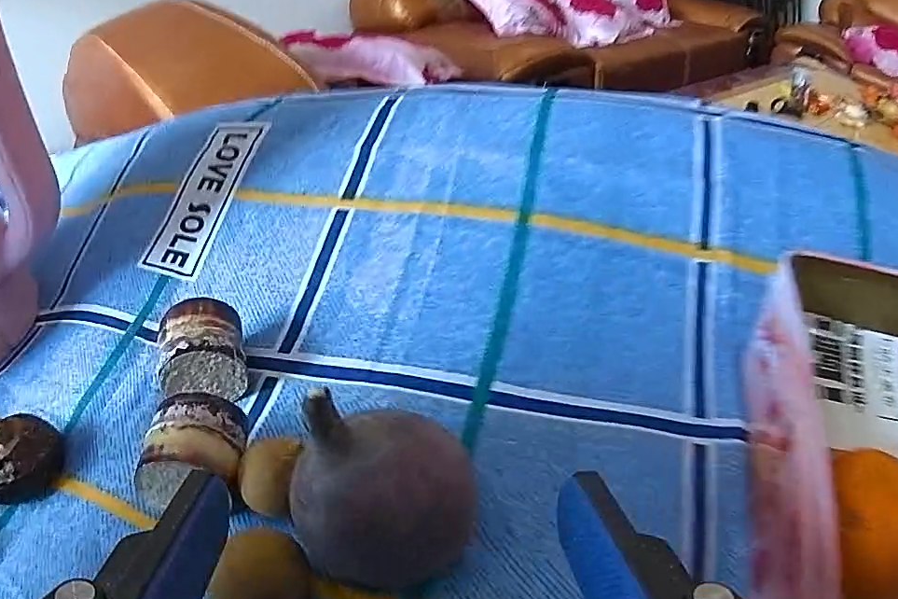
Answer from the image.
> Taking horizontal pixel position as a number rising toward the right, does the large purple round fruit at pixel (385,483) score lower than the orange at pixel (867,512)?
yes
> If a laser dot intended for the orange at pixel (867,512) fell on the large purple round fruit at pixel (385,483), would the dot be off to the left or right of where it should be?
left
> If you had to point to where the box at pixel (794,525) isn't, would you point right or left of centre?
left
